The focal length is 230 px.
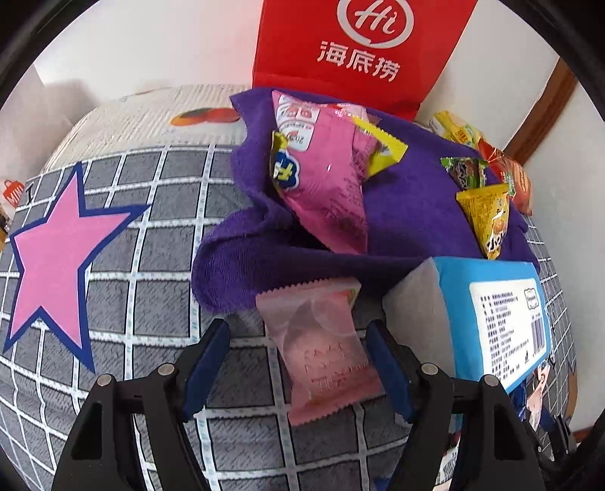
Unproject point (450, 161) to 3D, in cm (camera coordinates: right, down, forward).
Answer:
(21.1, -14.0, 25.2)

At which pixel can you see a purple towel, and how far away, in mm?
[416,211], 193 mm

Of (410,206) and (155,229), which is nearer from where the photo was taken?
(155,229)

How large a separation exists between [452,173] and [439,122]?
0.162m

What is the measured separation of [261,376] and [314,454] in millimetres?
54

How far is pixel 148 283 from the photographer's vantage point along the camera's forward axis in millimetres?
119

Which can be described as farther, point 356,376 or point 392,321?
point 392,321

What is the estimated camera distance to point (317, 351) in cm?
10.1

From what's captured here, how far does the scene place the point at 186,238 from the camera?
137 millimetres

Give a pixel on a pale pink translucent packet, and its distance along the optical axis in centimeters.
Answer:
(321,351), 10.1 centimeters

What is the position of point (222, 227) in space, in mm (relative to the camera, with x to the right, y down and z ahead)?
(-34, -16, 101)

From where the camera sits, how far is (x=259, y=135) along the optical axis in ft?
0.491

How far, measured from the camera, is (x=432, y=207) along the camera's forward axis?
204mm

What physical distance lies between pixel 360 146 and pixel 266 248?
0.280 ft

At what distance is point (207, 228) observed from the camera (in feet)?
0.469

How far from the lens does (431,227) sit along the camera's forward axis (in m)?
0.189

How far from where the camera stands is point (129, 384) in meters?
0.061

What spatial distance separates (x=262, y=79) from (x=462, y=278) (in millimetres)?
266

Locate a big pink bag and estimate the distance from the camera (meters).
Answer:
(324, 188), 0.118 meters

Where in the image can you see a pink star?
(56, 257)

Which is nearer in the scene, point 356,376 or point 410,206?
point 356,376

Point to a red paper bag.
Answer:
[362, 49]
